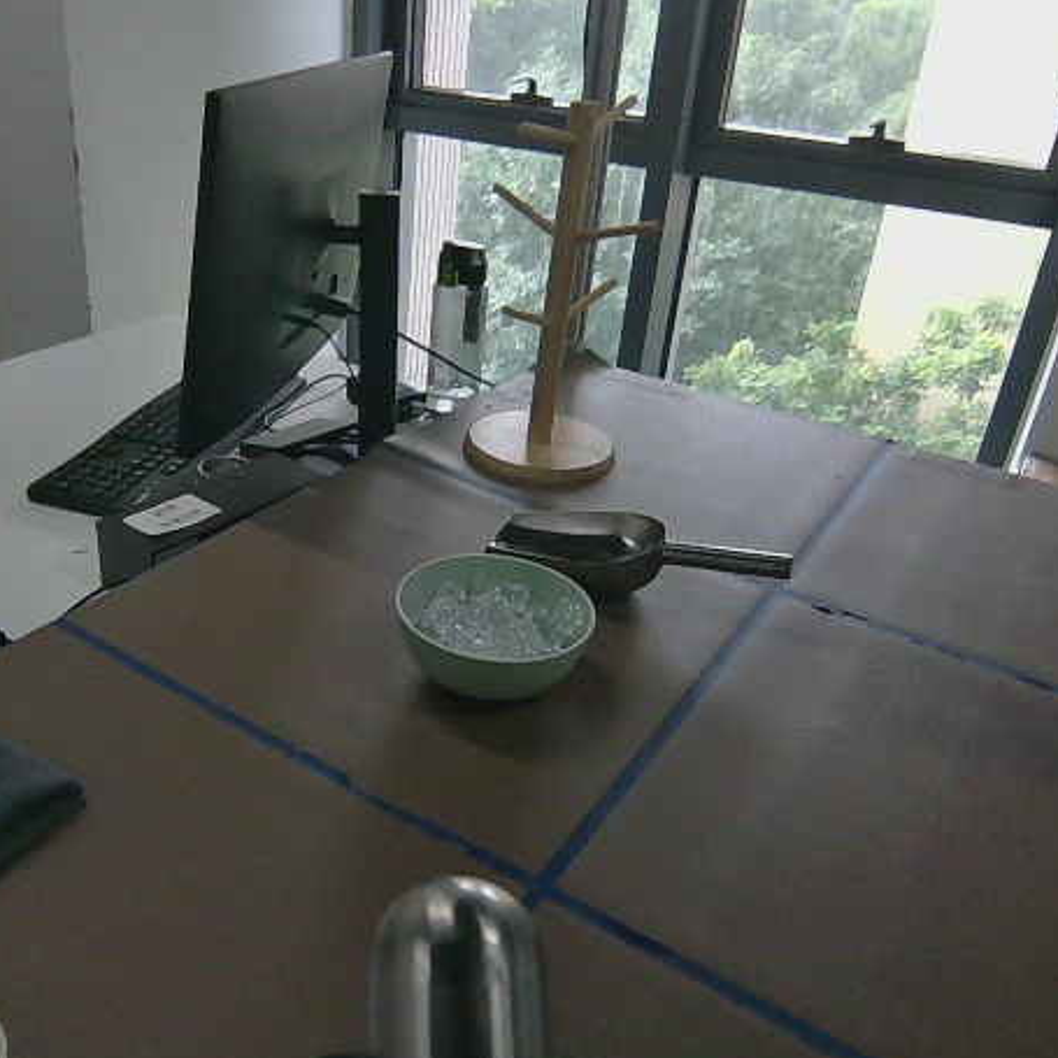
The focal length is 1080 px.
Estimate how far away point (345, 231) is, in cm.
109.8
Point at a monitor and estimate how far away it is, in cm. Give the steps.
Position in the image: (294, 140)
Edge pixels: (266, 406), (300, 71)
Span in the image = sqrt((300 - 266)**2 + (406 - 71)**2) = 337 px
Physical span ~ 31.4 cm
Distance from the camera = focal length * physical span / span in the image = 1080 * 31.4 / 337 = 100.6 cm
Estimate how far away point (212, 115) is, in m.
0.811
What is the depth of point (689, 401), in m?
1.251
